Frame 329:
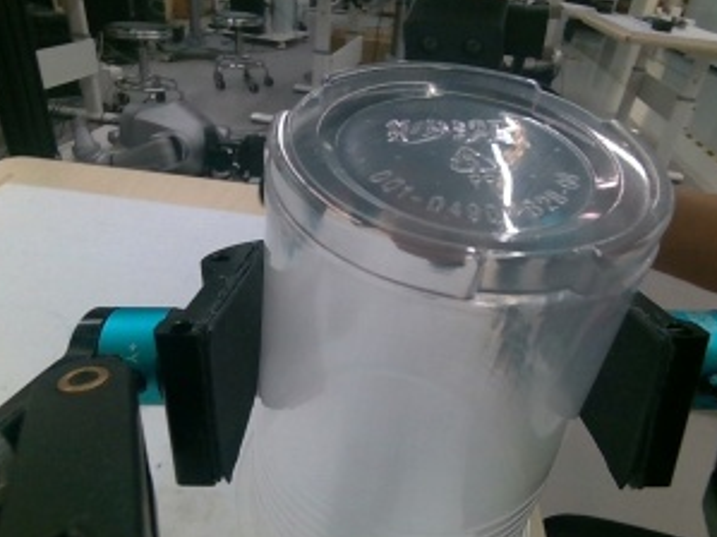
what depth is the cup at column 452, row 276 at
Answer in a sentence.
From where the picture was taken, the cup at column 452, row 276 is about 0.06 metres away.
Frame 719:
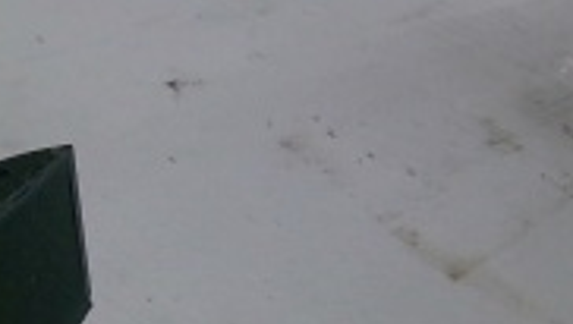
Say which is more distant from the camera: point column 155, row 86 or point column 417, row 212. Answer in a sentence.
Between point column 155, row 86 and point column 417, row 212, the object deeper in the scene is point column 155, row 86.
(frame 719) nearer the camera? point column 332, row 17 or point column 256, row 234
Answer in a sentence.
Of point column 332, row 17 and point column 256, row 234, nearest the camera position is point column 256, row 234.
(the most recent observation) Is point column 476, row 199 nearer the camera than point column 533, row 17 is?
Yep
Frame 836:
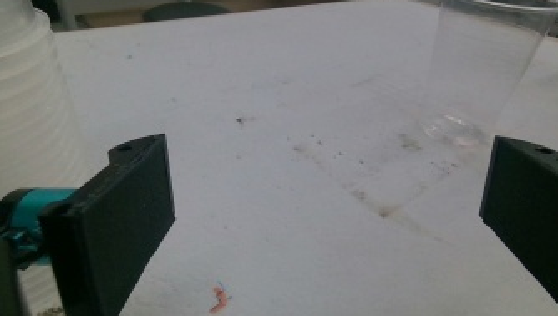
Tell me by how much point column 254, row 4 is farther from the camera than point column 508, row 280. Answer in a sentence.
Along the viewing axis, point column 254, row 4 lies beyond point column 508, row 280 by 2.58 metres.
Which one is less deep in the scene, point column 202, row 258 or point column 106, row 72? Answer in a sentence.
Between point column 202, row 258 and point column 106, row 72, the lens is nearest to point column 202, row 258.
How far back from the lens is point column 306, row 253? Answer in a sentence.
The estimated depth of point column 306, row 253 from the camera is 0.16 metres.
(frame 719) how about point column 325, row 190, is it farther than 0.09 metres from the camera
Yep
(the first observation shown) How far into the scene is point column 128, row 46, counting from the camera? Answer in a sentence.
Point column 128, row 46 appears at a camera distance of 3.00 metres.
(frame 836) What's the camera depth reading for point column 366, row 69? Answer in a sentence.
The distance from the camera to point column 366, row 69 is 0.35 metres.
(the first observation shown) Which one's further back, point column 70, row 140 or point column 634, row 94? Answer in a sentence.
Of point column 70, row 140 and point column 634, row 94, the one sitting further away is point column 634, row 94.
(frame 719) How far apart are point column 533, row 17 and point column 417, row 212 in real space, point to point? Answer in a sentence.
The vector from point column 533, row 17 to point column 417, row 212 has a length of 0.18 metres.
